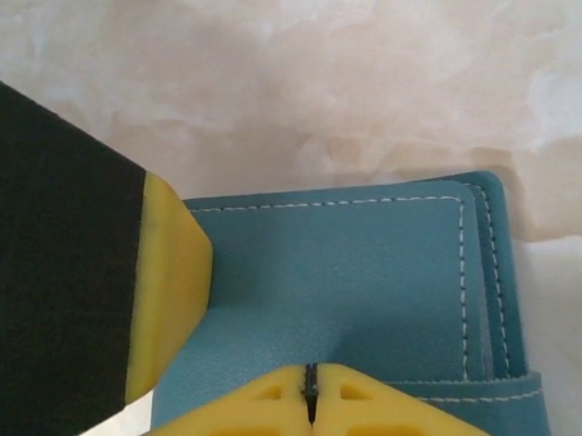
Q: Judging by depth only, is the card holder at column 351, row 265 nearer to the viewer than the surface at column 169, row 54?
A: Yes
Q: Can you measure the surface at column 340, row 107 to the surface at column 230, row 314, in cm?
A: Around 6 centimeters
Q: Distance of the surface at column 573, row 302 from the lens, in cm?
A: Around 10 centimeters
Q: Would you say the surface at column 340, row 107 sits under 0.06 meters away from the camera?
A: No
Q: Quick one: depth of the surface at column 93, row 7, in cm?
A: Around 16 centimeters
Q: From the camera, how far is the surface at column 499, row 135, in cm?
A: Around 11 centimeters
